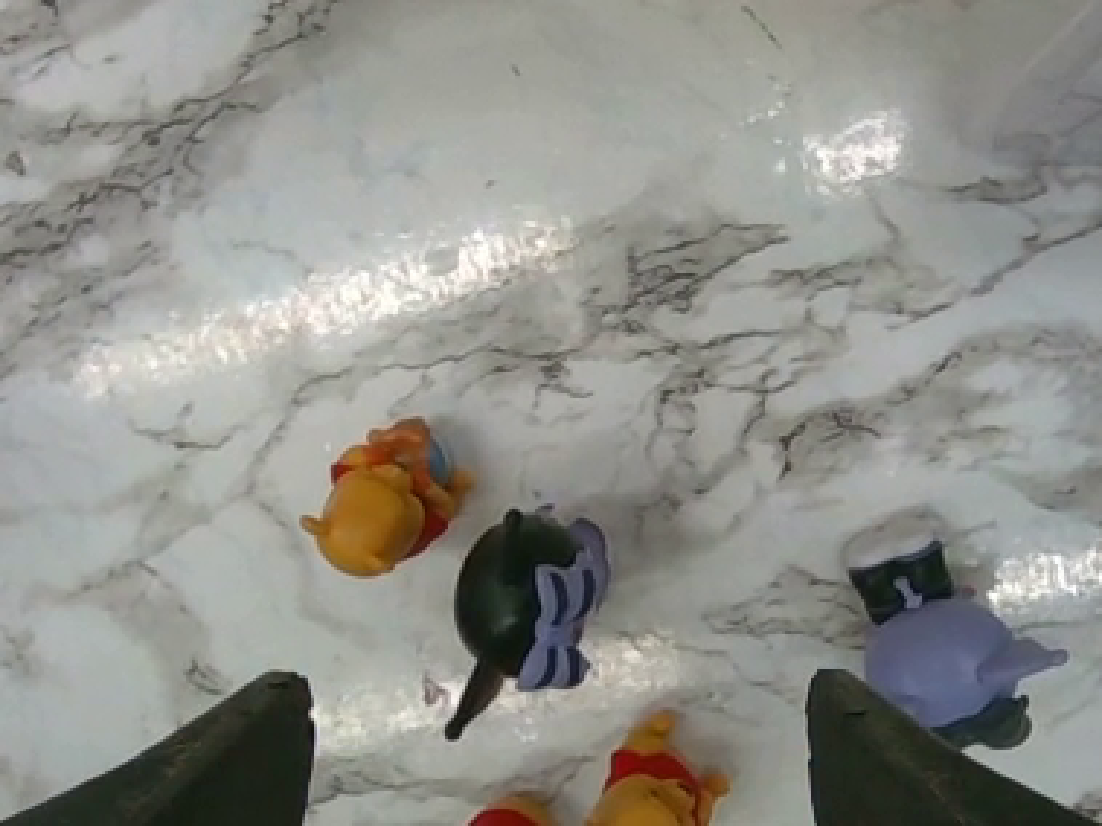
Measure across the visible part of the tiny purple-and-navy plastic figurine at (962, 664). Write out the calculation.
True span ≈ 5.6 cm
Edges: (850, 565), (1031, 725)
Span in the image = sqrt((1031 - 850)^2 + (725 - 565)^2) = 242 px
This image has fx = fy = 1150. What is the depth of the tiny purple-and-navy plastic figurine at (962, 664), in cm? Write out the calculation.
Distance = focal length * true span / span in the image = 1150 * 5.6 / 242 = 26.6 cm
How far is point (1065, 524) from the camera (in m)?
0.282
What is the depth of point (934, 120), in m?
0.268
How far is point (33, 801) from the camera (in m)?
0.352
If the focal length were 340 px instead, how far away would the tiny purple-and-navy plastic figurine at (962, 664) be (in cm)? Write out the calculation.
Distance = focal length * true span / span in the image = 340 * 5.6 / 242 = 7.9 cm
